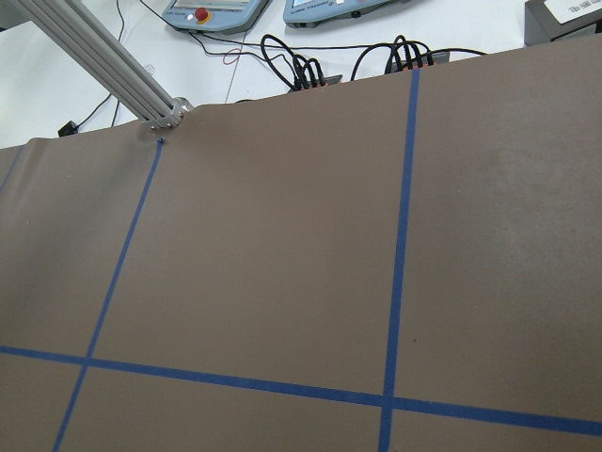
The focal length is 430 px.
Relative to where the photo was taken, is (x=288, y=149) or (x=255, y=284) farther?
(x=288, y=149)

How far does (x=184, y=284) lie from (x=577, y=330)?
418 mm

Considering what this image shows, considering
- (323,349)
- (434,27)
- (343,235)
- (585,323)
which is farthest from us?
(434,27)

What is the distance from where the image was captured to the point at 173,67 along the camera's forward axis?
38.43 inches

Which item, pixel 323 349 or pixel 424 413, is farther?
pixel 323 349

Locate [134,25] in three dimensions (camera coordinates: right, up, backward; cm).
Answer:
(-44.0, 52.2, -113.9)

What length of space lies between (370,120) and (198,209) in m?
0.26

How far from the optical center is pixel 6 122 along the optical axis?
3.814ft

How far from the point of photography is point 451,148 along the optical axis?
482 millimetres

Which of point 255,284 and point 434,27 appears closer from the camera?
point 255,284

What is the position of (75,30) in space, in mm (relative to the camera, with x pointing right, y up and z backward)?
(-285, 245, -547)

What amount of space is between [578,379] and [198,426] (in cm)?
35.6

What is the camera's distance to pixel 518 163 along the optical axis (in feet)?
1.46

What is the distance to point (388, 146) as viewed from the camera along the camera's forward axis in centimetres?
51.6

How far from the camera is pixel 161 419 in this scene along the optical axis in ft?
1.55

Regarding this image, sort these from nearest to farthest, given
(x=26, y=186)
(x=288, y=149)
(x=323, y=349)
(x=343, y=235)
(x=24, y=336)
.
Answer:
(x=323, y=349)
(x=343, y=235)
(x=288, y=149)
(x=24, y=336)
(x=26, y=186)

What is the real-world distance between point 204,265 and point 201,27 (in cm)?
64.5

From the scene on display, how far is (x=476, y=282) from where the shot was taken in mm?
408

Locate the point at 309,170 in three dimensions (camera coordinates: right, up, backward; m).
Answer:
(0.011, 0.067, -0.545)

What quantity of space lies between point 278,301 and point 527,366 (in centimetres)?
24.7

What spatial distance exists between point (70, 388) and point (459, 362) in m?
0.46

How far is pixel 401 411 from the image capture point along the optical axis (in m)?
0.39

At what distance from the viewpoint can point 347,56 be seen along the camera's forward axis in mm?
784
